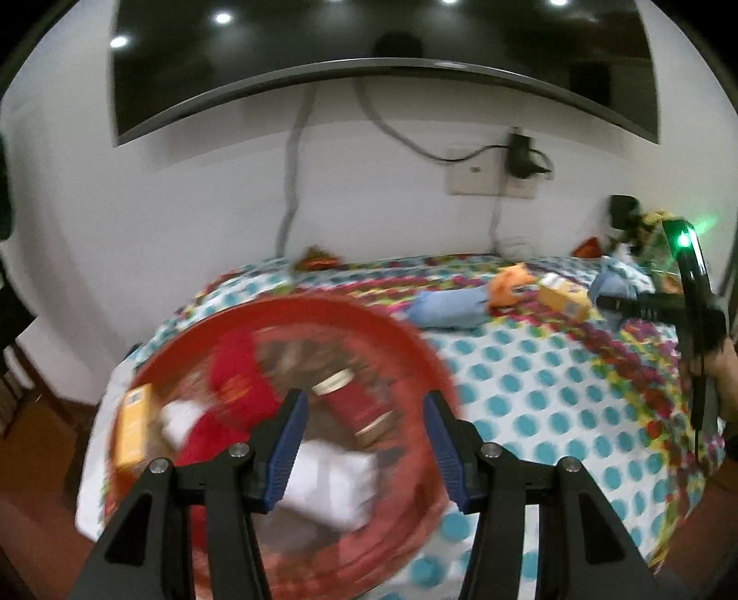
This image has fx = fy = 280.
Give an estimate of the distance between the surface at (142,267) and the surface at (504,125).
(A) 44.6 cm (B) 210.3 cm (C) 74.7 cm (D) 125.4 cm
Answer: (C)
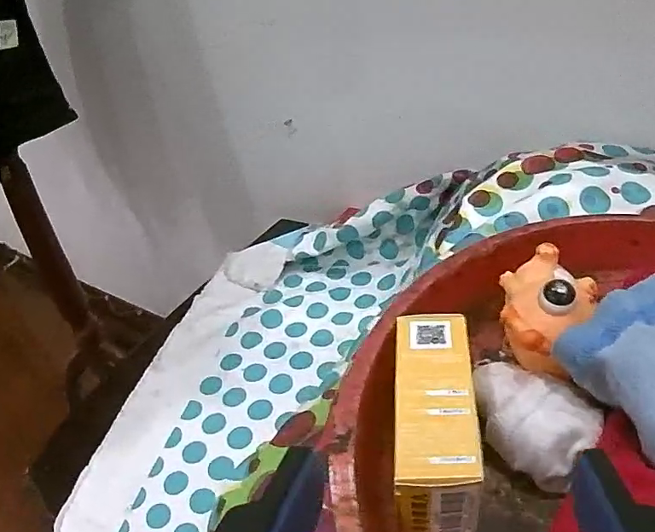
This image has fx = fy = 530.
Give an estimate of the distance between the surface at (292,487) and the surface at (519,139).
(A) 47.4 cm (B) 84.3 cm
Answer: (A)
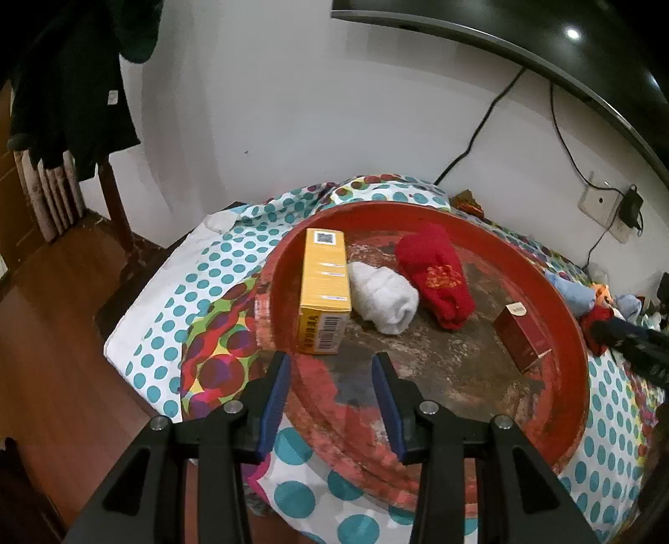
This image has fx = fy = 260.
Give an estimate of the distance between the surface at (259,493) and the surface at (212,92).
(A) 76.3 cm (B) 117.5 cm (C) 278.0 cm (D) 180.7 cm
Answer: (A)
